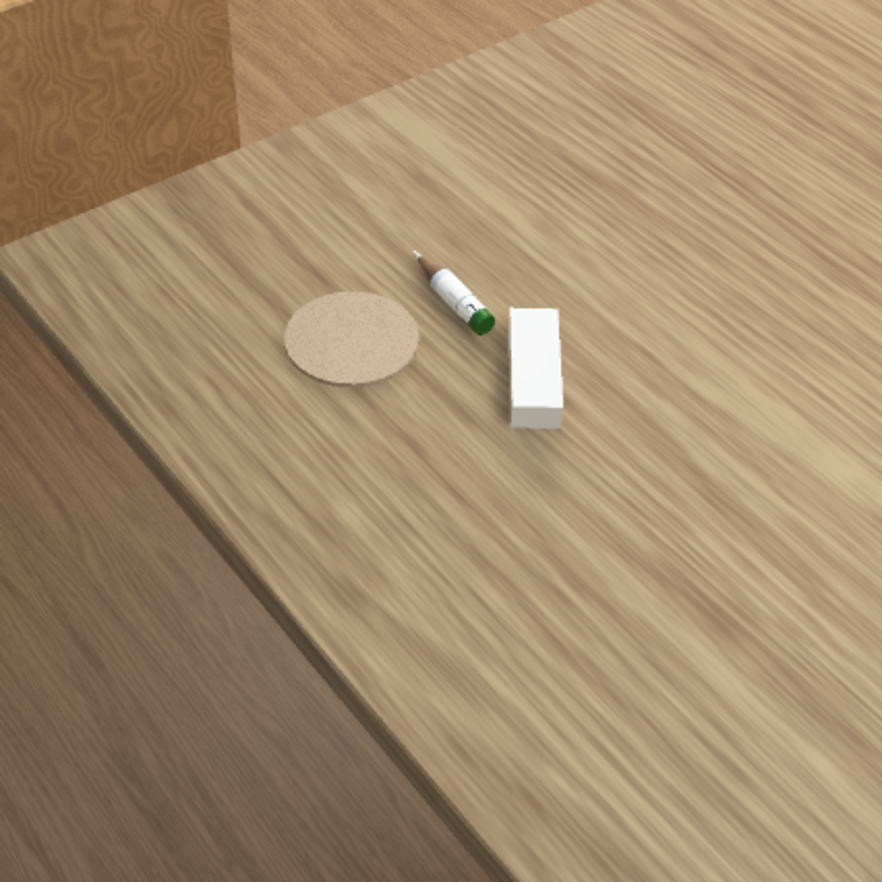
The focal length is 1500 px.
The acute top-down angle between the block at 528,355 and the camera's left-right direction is 89 degrees.
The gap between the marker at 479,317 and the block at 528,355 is 1.0 cm.
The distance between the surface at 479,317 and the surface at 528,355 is 5.6 cm.
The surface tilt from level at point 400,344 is 0 degrees.
